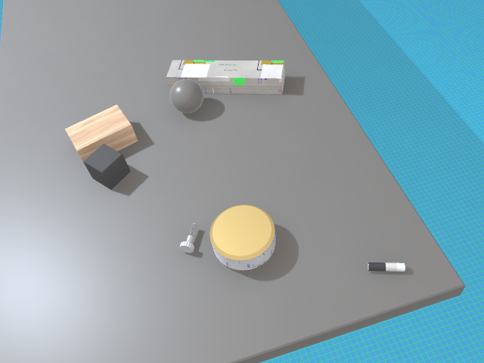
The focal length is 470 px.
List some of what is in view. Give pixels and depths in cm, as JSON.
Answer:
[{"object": "box", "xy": [231, 76], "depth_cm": 79.6}, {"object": "battery", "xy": [386, 266], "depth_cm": 57.9}]

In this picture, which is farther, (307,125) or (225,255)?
(307,125)

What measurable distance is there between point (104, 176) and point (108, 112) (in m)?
0.132

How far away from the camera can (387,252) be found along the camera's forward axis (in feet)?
1.975

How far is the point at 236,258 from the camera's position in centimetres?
58.3

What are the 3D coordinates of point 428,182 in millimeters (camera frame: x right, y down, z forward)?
(662, 4, 1663)

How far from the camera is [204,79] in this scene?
806 millimetres

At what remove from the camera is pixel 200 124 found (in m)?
0.784

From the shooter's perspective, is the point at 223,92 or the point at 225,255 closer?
the point at 225,255

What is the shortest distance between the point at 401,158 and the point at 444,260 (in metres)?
1.220

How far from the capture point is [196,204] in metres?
0.682

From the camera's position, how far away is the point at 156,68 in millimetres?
891

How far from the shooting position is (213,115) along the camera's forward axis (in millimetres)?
794

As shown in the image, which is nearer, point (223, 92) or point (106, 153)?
point (106, 153)

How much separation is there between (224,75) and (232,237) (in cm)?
32.3

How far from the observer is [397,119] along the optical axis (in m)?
1.865

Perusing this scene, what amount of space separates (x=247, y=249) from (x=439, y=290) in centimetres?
23.6

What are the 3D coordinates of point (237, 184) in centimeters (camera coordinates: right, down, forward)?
(-0.7, 0.4, 69.7)
